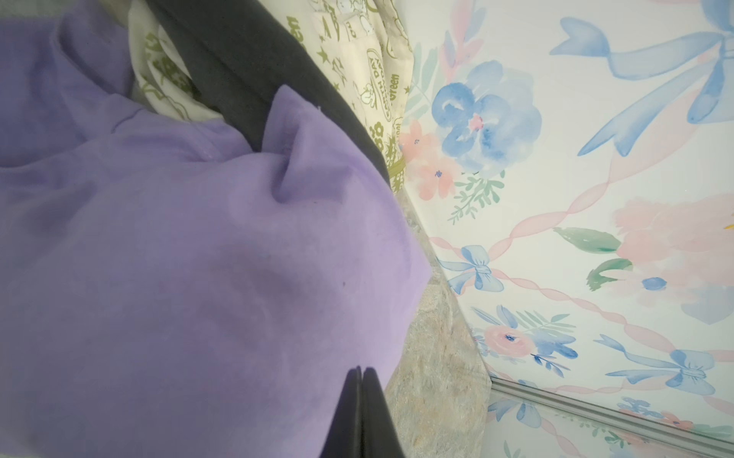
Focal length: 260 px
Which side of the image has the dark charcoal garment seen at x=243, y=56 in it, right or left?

left

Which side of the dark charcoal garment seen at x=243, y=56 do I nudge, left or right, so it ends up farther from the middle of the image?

right

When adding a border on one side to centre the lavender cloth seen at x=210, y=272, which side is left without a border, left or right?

right

